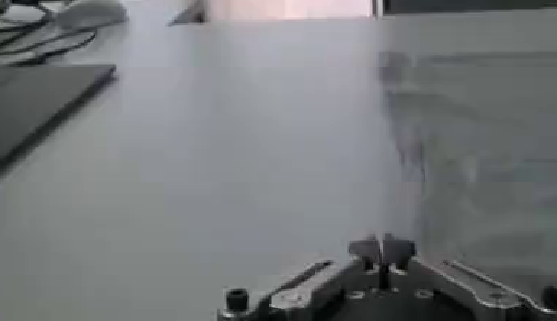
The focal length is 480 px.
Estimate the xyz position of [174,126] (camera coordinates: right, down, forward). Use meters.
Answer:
(-0.090, -0.031, 0.441)

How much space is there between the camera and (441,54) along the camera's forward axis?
52.4 centimetres

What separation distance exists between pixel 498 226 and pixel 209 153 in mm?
224

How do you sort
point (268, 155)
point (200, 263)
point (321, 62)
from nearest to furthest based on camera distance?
point (200, 263) → point (268, 155) → point (321, 62)

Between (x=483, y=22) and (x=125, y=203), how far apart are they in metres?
0.52

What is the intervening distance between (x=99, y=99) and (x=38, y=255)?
0.780 ft

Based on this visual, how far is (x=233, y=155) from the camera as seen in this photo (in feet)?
1.26

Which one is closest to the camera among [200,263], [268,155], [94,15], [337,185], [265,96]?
[200,263]

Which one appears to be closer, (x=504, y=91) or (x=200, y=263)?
(x=200, y=263)

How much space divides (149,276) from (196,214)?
56mm

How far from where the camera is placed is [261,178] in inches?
13.86

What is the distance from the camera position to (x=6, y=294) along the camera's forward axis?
0.934 ft

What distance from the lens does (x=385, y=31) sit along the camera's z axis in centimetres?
61.6

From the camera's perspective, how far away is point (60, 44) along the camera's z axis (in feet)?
2.29

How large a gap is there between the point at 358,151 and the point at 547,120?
0.16 meters

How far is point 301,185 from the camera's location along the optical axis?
0.34 meters

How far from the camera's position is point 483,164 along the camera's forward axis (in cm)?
32.7

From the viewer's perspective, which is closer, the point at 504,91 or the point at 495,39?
the point at 504,91

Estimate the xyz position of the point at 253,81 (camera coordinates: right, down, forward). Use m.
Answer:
(-0.025, -0.084, 0.513)

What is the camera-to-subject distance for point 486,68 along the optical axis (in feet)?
1.56

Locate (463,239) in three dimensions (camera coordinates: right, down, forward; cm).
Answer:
(10.7, 4.6, 26.7)

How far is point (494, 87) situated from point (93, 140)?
0.37 meters

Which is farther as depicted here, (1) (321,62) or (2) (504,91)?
(1) (321,62)
